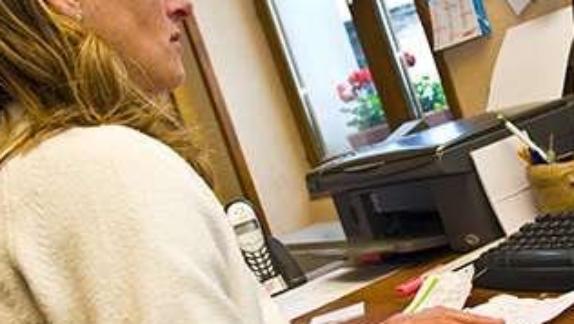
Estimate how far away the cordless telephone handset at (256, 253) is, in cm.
163.4
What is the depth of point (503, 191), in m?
1.26
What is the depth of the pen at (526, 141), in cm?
127.2
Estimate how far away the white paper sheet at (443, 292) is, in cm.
104.2
